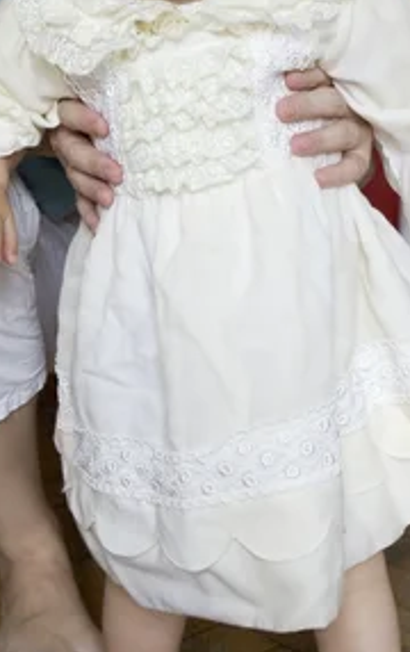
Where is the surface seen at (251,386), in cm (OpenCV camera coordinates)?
(3, 3, 83)

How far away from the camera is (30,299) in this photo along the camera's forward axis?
44.3 inches

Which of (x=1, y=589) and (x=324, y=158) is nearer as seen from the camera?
(x=324, y=158)

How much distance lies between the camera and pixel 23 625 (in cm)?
112

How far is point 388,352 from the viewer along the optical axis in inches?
34.8

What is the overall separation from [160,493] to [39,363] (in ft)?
0.98

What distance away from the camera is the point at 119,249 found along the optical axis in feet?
2.84

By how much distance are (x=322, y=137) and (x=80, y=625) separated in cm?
45

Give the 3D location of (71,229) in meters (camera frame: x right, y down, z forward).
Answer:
(-0.12, -0.09, 1.30)

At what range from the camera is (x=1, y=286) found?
3.57 feet

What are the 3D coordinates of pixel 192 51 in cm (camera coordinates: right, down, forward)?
(-1, -16, 83)

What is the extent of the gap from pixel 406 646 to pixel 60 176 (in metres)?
0.49

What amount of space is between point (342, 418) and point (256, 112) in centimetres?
19

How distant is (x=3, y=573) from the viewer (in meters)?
1.17

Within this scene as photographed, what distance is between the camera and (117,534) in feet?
2.93

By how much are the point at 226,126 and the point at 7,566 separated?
1.56ft

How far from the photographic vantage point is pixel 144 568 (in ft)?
2.93

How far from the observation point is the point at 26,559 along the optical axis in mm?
1151

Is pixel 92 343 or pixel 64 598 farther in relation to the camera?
pixel 64 598

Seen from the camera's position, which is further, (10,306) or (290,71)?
(10,306)

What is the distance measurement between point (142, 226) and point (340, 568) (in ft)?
0.75
